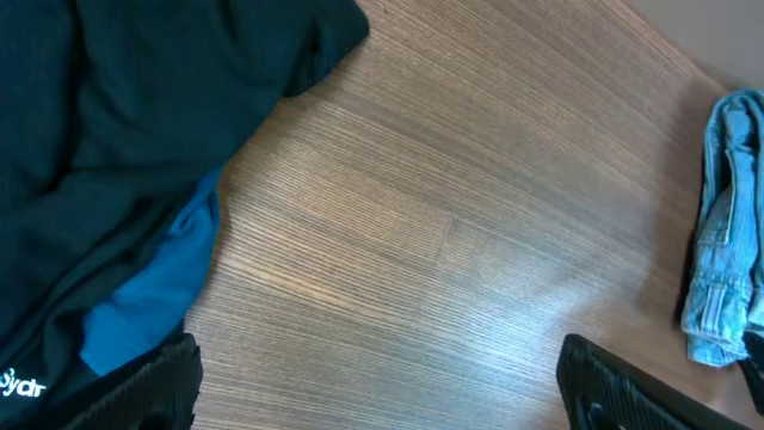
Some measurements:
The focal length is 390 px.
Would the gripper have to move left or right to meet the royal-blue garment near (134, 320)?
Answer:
Left.
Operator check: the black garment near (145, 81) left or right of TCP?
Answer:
Left.
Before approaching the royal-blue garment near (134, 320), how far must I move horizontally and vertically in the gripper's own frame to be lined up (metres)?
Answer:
0.133m left, 0.069m down.
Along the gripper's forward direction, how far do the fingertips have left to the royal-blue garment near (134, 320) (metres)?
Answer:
Around 0.090m.
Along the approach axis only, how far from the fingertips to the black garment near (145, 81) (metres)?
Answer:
Around 0.118m.
